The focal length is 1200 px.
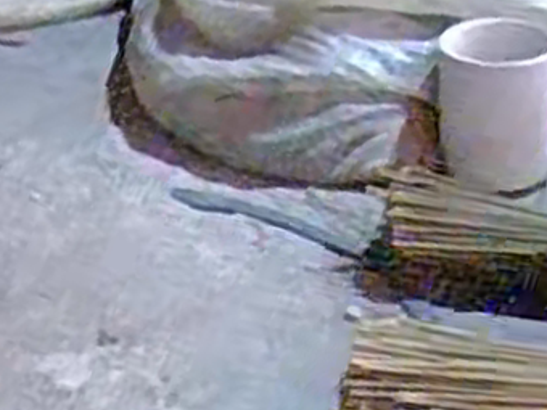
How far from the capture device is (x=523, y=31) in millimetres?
830

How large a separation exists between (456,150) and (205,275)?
0.198 metres

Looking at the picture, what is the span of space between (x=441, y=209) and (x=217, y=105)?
223mm

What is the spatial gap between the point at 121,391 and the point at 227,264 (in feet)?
0.483

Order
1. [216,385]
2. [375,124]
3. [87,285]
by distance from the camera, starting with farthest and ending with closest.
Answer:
[375,124], [87,285], [216,385]

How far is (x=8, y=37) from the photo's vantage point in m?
1.078

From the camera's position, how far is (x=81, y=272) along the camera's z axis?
0.756m

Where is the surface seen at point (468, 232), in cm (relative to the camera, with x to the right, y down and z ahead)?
(12.0, 1.7, 72.8)

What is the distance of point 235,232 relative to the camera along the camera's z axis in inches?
31.47

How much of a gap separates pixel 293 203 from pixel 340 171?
0.041 m

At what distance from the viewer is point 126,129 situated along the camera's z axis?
37.35 inches

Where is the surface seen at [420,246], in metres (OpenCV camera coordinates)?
(0.092, 0.026, 0.743)

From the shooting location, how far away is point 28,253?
0.782 m

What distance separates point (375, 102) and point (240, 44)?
4.50 inches

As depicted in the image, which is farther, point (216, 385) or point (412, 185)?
point (412, 185)

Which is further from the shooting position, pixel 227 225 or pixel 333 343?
pixel 227 225

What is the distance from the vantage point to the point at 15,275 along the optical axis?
75.8 centimetres

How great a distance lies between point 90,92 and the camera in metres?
0.996

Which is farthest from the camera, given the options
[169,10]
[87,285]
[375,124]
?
[169,10]

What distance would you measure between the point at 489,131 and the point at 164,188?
0.230 metres

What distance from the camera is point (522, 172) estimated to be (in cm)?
81.7

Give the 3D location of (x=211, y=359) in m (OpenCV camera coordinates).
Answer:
(-0.034, 0.084, 0.660)

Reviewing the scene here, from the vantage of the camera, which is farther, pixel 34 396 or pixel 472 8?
pixel 472 8
